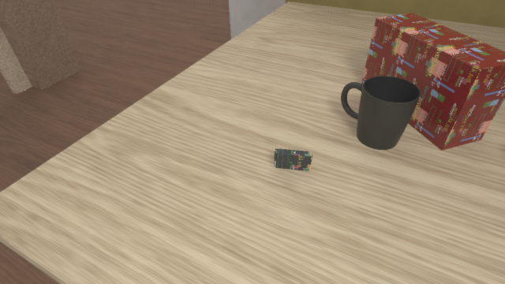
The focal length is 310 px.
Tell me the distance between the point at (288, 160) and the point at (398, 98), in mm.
203 millimetres.

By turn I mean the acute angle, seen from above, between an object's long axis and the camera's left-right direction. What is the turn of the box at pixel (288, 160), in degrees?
10 deg.

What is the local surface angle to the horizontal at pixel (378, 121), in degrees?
86 deg.

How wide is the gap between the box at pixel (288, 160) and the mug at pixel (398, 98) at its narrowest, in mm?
96 millimetres.

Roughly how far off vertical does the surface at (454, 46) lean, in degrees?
90 deg.

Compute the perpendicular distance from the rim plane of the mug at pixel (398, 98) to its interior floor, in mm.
80 millimetres.

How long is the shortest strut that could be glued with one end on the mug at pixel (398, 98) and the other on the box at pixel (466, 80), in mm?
32 millimetres.

